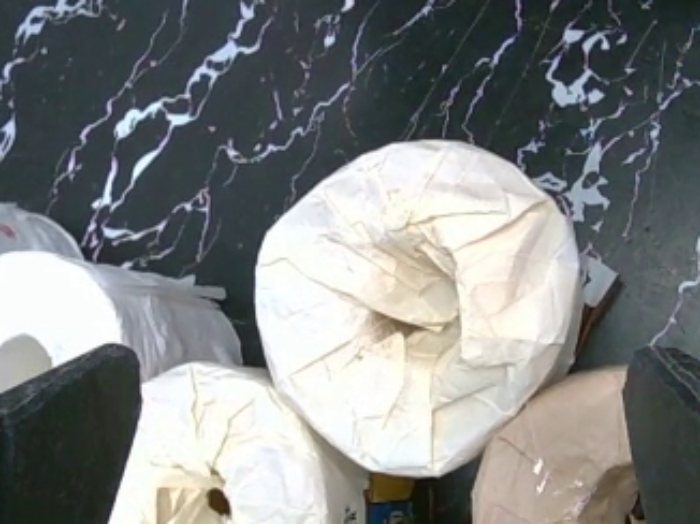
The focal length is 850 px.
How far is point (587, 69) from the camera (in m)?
0.409
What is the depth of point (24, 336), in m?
0.362
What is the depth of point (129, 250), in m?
0.474
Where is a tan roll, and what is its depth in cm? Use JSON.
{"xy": [557, 492], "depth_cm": 26.8}
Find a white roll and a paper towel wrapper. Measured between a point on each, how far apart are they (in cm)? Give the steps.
White roll: pixel (26, 312), depth ≈ 36.1 cm
Paper towel wrapper: pixel (417, 295), depth ≈ 30.5 cm
Offset in the image plane ≈ 16.9 cm
Depth offset = 36.1 − 30.5 = 5.6 cm
Straight-line distance = √(offset in the image plane² + depth offset²) = √(16.9² + 5.6²) = 17.8 cm
